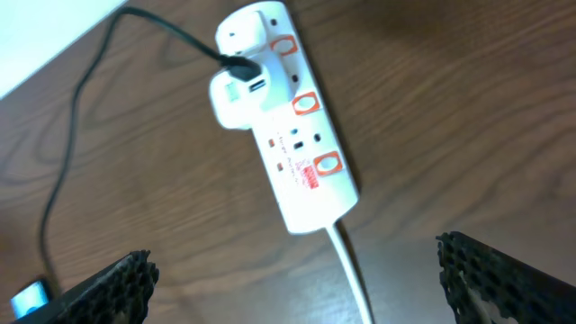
further back: the point at (97, 13) or the point at (551, 181) - The point at (97, 13).
the point at (150, 83) range from camera - 0.332 m.
nearest to cam (the point at (234, 153)|the point at (525, 247)) - The point at (525, 247).
